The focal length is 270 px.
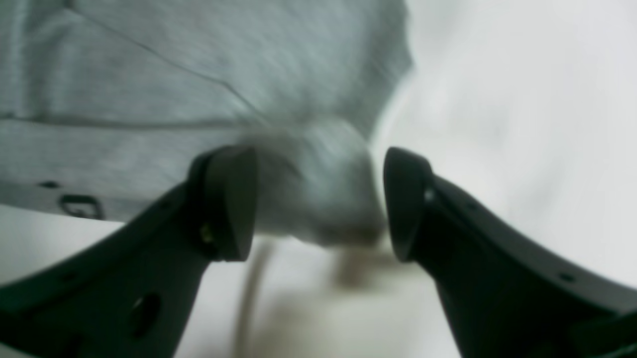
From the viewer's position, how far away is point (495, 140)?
0.16 m

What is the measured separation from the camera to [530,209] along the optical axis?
160mm

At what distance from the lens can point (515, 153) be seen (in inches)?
6.29

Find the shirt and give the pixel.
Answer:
(150, 74)

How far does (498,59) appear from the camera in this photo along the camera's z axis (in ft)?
0.52

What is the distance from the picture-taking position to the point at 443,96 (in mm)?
163
